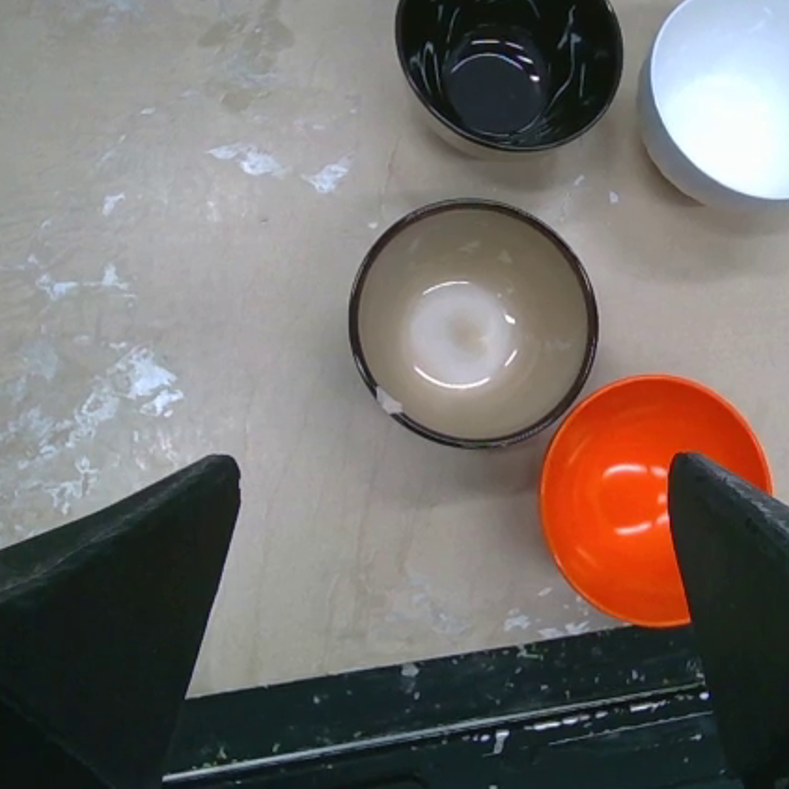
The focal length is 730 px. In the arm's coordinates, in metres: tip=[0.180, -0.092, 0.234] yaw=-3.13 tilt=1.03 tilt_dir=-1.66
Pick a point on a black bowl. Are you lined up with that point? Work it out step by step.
Black bowl: at (510, 47)
Going straight down, the gripper lands at: (396, 480)
Error right in the image ≈ 0.055 m
Error up in the image ≈ 0.231 m
Image right, in the arm's axes = (cos(yaw), sin(yaw)) = (cos(-3.13), sin(-3.13)) = (-1.000, -0.012)
Image up, in the arm's axes = (-sin(yaw), cos(yaw)) = (0.012, -1.000)
Move = error right × image right + error up × image up = 0.055 × (-1.000, -0.012) + 0.231 × (0.012, -1.000) = (-0.052, -0.232) m
Goal = tip + move = (0.180, -0.092) + (-0.052, -0.232) = (0.128, -0.324) m
Distance to move = √((-0.052)² + (-0.232)²) = 0.238 m
Lined up (within 0.02 m)? 0.238 ≥ 0.02, so no
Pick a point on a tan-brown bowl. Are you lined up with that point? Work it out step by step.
Tan-brown bowl: at (472, 303)
Going straight down, the gripper lands at: (396, 480)
Error right in the image ≈ 0.036 m
Error up in the image ≈ 0.089 m
Image right, in the arm's axes = (cos(yaw), sin(yaw)) = (cos(-3.13), sin(-3.13)) = (-1.000, -0.012)
Image up, in the arm's axes = (-sin(yaw), cos(yaw)) = (0.012, -1.000)
Move = error right × image right + error up × image up = 0.036 × (-1.000, -0.012) + 0.089 × (0.012, -1.000) = (-0.035, -0.089) m
Goal = tip + move = (0.180, -0.092) + (-0.035, -0.089) = (0.145, -0.181) m
Distance to move = √((-0.035)² + (-0.089)²) = 0.096 m
Lined up (within 0.02 m)? 0.096 ≥ 0.02, so no
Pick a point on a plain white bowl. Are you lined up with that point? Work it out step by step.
Plain white bowl: at (750, 99)
Going straight down, the gripper lands at: (396, 480)
Error right in the image ≈ 0.192 m
Error up in the image ≈ 0.212 m
Image right, in the arm's axes = (cos(yaw), sin(yaw)) = (cos(-3.13), sin(-3.13)) = (-1.000, -0.012)
Image up, in the arm's axes = (-sin(yaw), cos(yaw)) = (0.012, -1.000)
Move = error right × image right + error up × image up = 0.192 × (-1.000, -0.012) + 0.212 × (0.012, -1.000) = (-0.189, -0.214) m
Goal = tip + move = (0.180, -0.092) + (-0.189, -0.214) = (-0.009, -0.306) m
Distance to move = √((-0.189)² + (-0.214)²) = 0.286 m
Lined up (within 0.02 m)? 0.286 ≥ 0.02, so no
